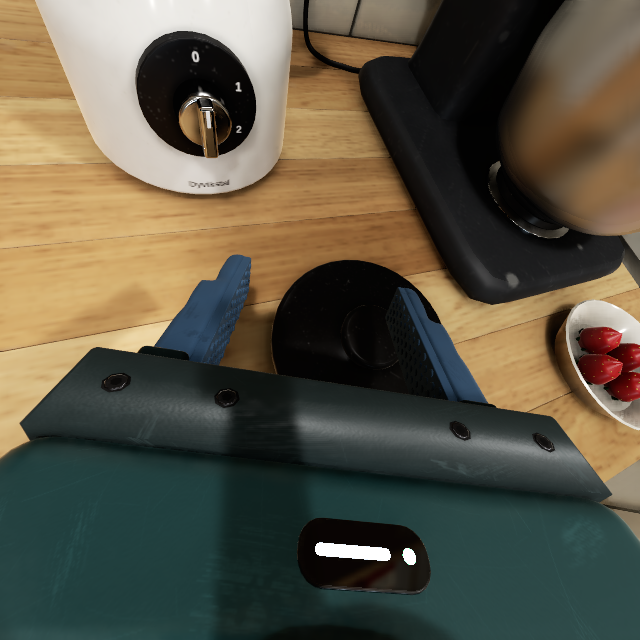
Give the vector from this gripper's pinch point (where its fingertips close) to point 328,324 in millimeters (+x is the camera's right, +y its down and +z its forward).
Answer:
(5, 19, 70)

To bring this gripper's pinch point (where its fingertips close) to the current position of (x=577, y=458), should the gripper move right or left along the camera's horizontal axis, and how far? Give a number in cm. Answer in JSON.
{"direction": "right", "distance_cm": 5.6}

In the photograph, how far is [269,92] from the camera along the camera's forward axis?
0.213 m

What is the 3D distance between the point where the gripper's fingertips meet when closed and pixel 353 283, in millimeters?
95

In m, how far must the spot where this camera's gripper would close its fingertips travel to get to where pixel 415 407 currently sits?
0.094

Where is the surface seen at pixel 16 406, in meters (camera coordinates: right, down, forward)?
(-0.184, 0.052, 0.178)

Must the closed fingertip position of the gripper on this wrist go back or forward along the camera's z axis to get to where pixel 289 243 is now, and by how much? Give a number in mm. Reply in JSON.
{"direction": "forward", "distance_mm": 119}

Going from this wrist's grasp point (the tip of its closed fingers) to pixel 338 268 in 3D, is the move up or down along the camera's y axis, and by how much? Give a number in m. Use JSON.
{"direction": "up", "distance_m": 0.027}

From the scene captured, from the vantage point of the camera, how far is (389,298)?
0.245m

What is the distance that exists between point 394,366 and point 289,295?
0.315 feet

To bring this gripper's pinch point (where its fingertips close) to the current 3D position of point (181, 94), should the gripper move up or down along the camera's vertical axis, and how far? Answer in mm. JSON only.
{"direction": "up", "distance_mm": 117}

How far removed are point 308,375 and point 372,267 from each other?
111 millimetres

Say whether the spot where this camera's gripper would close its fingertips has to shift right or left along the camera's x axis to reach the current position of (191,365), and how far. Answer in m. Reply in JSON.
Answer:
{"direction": "left", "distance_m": 0.029}

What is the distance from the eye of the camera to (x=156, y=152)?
8.48 inches

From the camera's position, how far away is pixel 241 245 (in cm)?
25.7

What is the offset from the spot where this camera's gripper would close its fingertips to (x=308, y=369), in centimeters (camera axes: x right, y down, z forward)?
(-0.9, 5.1, 5.4)

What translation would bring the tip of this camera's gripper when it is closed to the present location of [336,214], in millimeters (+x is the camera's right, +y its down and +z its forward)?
(15, -91, 146)

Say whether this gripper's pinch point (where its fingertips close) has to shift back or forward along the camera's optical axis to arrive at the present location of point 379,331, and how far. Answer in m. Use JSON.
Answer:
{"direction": "forward", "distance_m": 0.064}

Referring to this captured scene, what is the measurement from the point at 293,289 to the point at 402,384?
0.359 feet

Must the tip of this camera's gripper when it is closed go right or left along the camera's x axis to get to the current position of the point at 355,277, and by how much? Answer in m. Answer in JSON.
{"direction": "right", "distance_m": 0.028}
